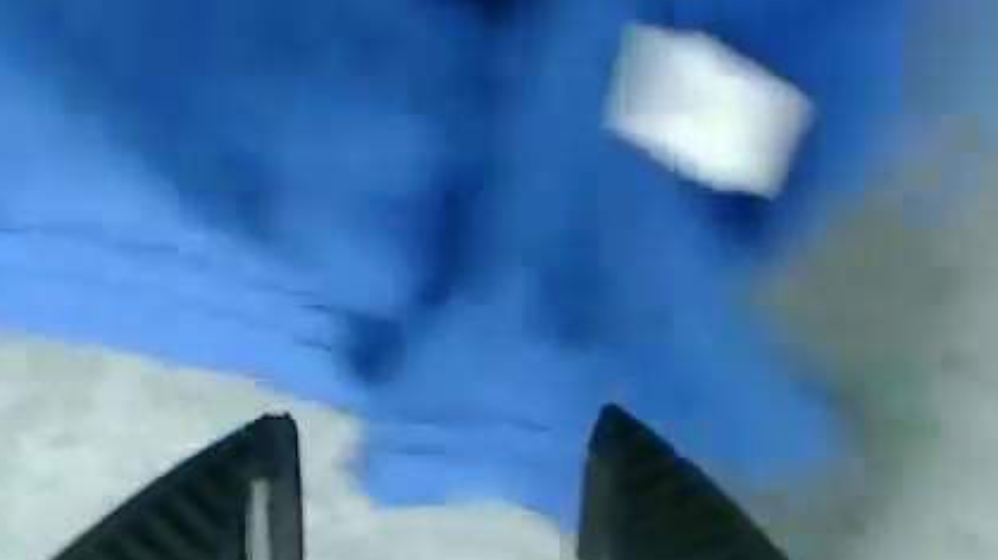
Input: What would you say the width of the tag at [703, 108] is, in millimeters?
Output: 19mm
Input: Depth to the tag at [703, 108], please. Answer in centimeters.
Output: 16.1cm
